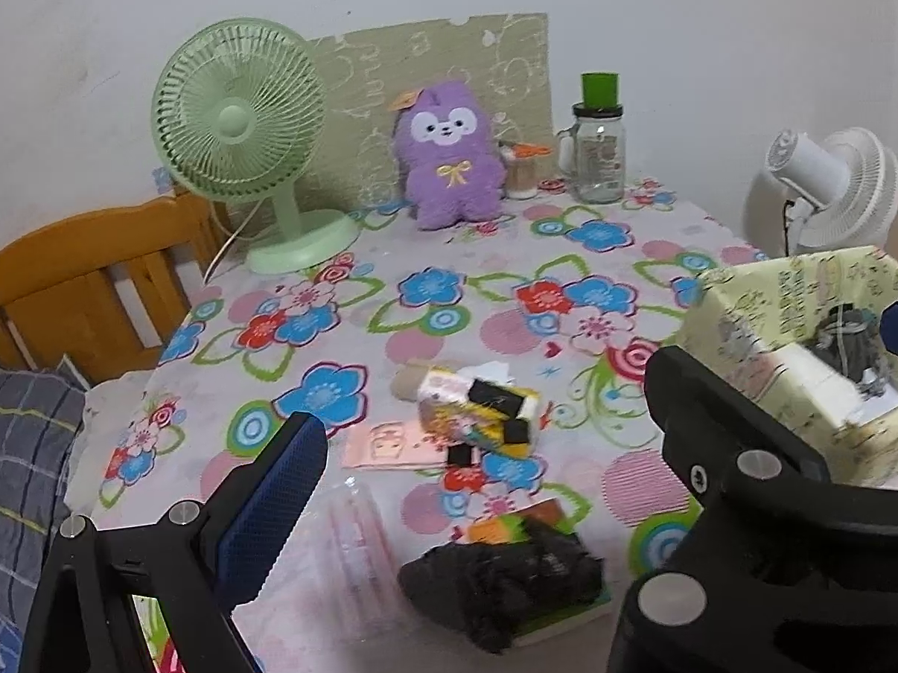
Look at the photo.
[request] As the image shows it, is the purple plush left or right of the green desk fan?
[A] right
[B] left
[reply] [A]
[request] Judging by the photo, is the box @ column 733, row 323 more to the left or more to the right than the green desk fan?
[A] left
[B] right
[reply] [B]
[request] Is the purple plush too wide for fingers limited to a 9 cm opening?
[A] No
[B] Yes
[reply] [B]
